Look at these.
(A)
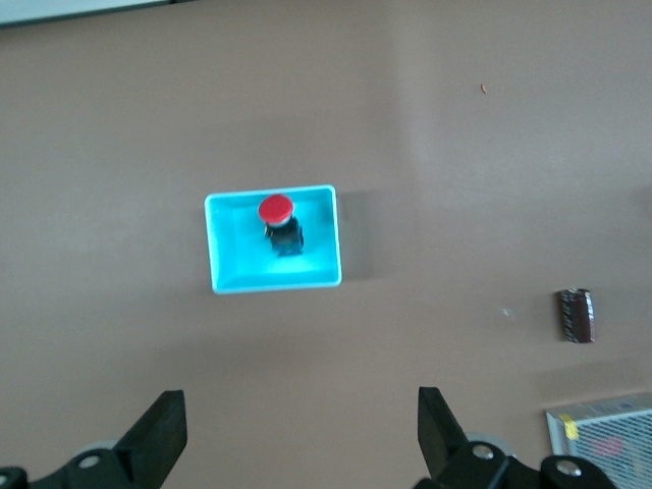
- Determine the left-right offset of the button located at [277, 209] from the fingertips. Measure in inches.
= left by 1.8
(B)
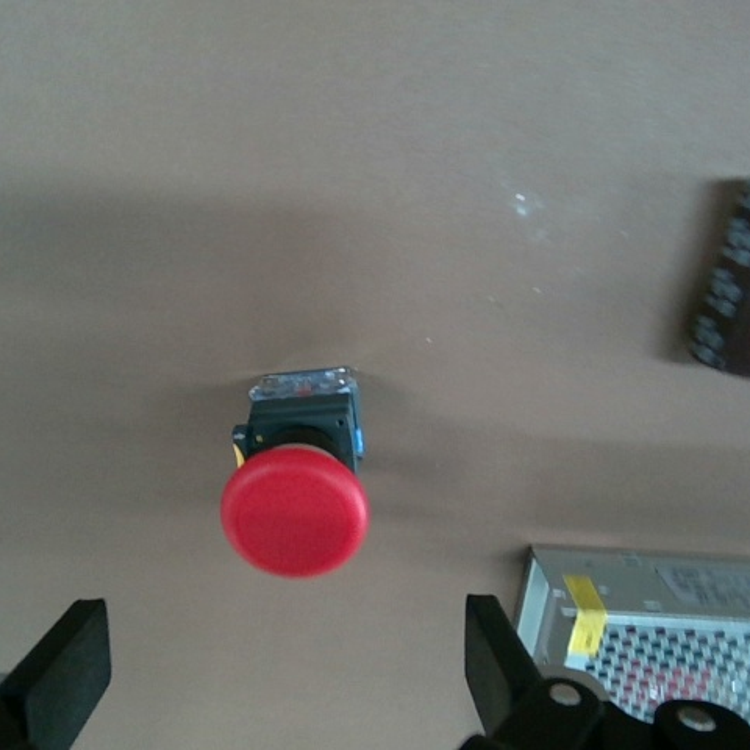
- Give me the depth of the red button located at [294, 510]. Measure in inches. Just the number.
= 6.1
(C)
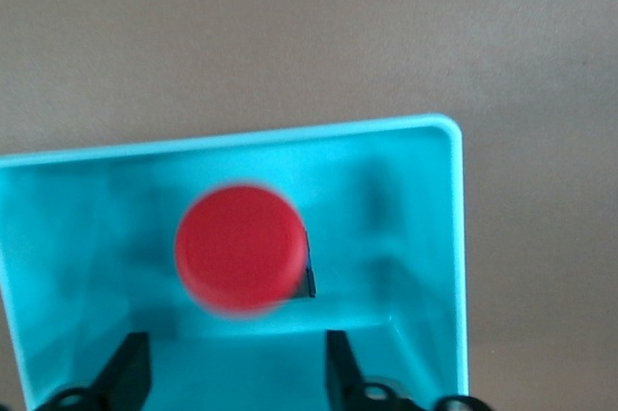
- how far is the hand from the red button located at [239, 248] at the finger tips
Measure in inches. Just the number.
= 3.2
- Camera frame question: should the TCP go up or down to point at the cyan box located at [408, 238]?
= up
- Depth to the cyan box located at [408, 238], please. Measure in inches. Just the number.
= 6.9
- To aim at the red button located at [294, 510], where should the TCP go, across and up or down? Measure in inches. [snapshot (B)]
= right by 0.1, up by 1.2
